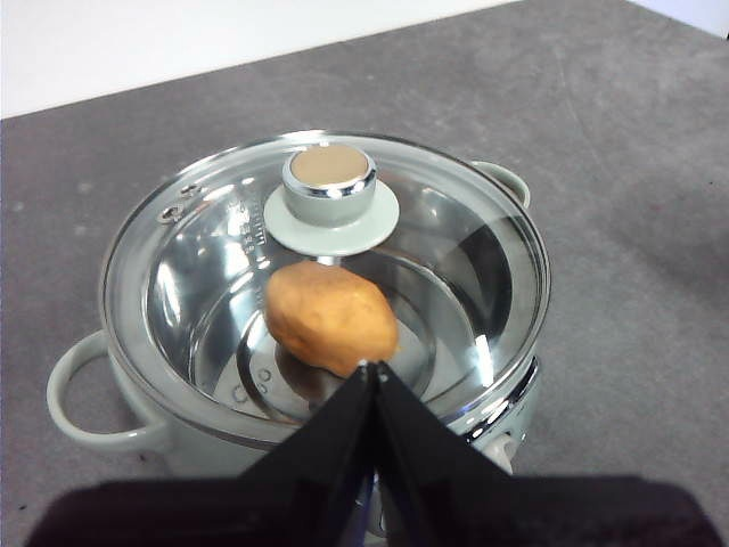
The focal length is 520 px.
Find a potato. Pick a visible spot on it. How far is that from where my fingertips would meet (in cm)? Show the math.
Where the fingertips would meet: at (373, 378), depth ≈ 13.3 cm
Potato: at (330, 316), depth ≈ 29.6 cm
Forward = object depth - fingertip depth = 29.6 - 13.3 = 16.3 cm
Right of the fingertips ≈ -2.4 cm
Down from the fingertips ≈ -0.3 cm
Total distance = √(forward² + right² + down²) = √(16.3² + (-2.4)² + (-0.3)²) = 16.5 cm
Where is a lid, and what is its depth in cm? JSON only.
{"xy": [482, 270], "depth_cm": 33.6}
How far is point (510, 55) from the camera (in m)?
0.768
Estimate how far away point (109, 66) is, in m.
0.683
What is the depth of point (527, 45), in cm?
79.4
